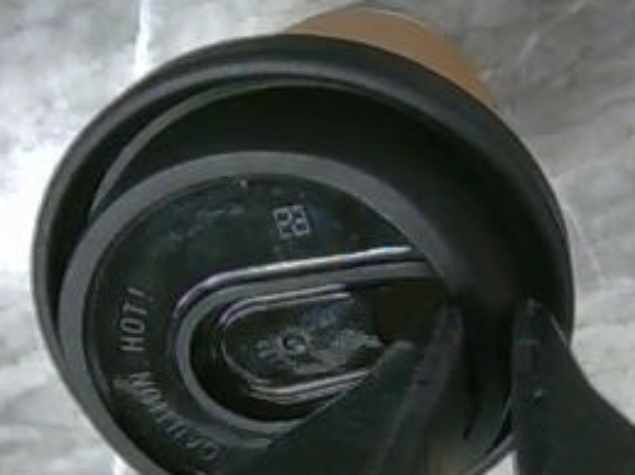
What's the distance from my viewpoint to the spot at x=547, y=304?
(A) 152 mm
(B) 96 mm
A
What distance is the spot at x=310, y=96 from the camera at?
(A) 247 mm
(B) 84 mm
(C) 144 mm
C
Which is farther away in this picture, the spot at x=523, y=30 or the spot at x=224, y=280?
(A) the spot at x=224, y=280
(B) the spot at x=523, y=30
B
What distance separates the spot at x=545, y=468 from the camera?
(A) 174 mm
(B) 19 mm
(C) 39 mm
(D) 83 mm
D
